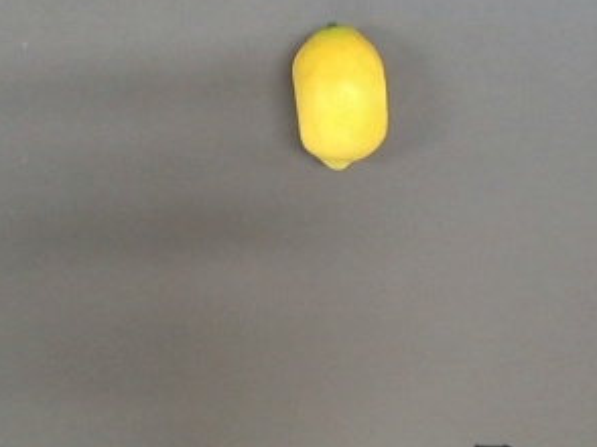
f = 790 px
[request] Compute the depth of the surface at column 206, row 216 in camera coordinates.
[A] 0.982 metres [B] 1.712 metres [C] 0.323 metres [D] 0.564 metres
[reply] D
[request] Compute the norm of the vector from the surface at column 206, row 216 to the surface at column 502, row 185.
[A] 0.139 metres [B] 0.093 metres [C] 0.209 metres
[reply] C
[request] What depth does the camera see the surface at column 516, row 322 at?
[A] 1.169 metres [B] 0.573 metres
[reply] B
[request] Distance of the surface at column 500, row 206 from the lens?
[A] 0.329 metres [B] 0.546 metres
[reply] B
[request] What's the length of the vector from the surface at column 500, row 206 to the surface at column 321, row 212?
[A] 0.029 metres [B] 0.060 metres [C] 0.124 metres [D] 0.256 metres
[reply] C
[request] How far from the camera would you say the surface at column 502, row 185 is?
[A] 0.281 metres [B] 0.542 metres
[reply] B
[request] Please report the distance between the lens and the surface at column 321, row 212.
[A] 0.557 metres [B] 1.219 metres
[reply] A
